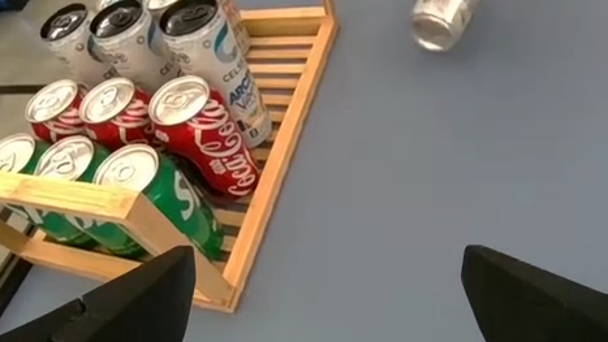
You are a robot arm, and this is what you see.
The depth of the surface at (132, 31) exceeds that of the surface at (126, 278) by 272 mm.
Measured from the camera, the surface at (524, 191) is 360 mm away.
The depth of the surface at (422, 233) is 357 mm.
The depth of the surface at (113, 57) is 367 mm.
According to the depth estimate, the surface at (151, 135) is 352 mm from the camera.
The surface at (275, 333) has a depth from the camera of 330 mm.
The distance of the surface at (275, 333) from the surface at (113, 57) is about 273 mm.
